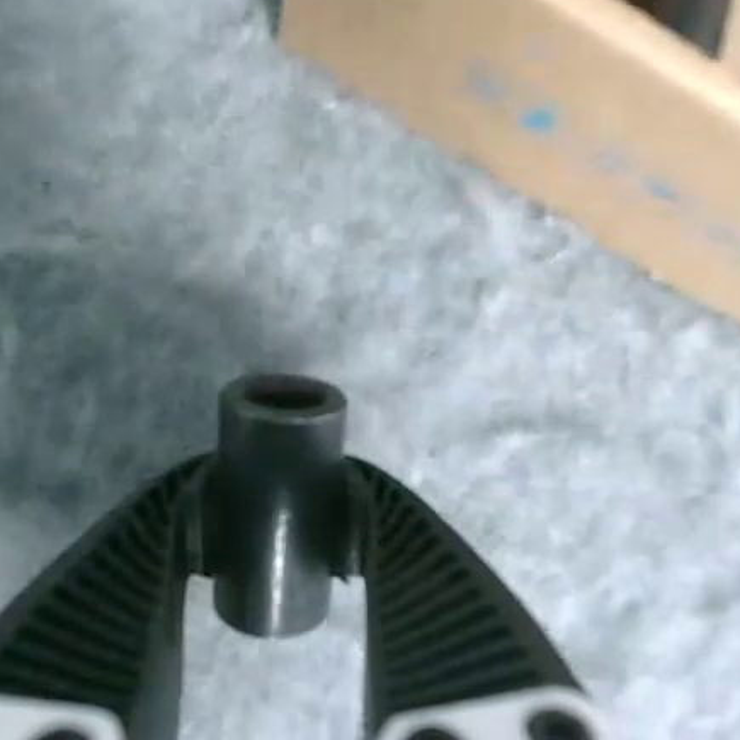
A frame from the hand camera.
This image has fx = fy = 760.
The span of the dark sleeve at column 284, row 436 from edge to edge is 2.3 centimetres.
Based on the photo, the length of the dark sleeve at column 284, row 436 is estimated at 3.8 centimetres.
